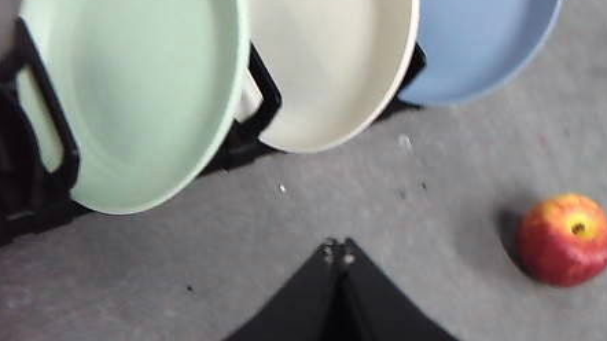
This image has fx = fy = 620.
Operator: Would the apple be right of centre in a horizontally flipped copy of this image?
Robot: no
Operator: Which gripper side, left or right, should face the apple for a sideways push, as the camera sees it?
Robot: right
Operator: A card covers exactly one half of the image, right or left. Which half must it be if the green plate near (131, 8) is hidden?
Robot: left
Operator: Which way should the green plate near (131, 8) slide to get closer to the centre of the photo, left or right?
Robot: right
